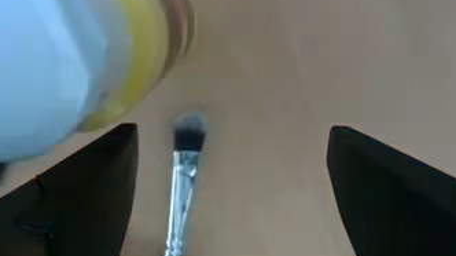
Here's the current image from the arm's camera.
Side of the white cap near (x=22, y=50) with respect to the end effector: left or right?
left
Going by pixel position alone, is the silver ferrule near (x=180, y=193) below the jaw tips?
yes
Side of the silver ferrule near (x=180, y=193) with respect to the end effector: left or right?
left
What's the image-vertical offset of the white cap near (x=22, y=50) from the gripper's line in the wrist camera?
up by 0.039 m
